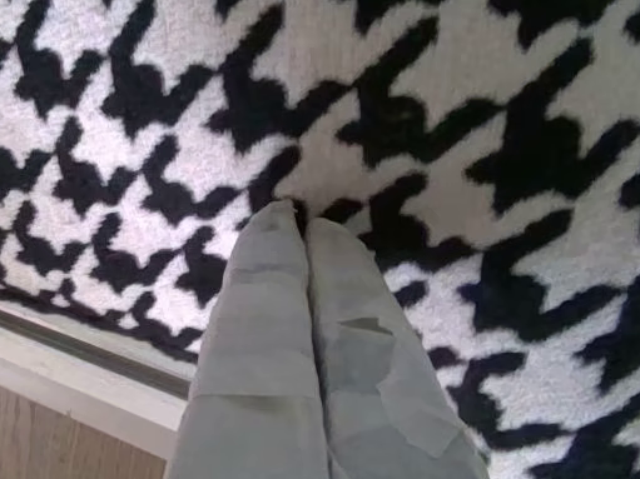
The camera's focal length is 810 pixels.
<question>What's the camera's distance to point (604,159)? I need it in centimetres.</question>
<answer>12.6 centimetres from the camera.</answer>
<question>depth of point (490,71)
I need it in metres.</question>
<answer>That's 0.125 metres.</answer>
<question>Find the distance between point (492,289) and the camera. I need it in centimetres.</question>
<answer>I'd estimate 13.7 centimetres.</answer>
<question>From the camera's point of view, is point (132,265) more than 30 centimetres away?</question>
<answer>No</answer>
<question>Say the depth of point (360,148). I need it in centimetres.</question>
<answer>Roughly 13.6 centimetres.</answer>
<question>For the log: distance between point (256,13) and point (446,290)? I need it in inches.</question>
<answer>That's roughly 2.2 inches.</answer>
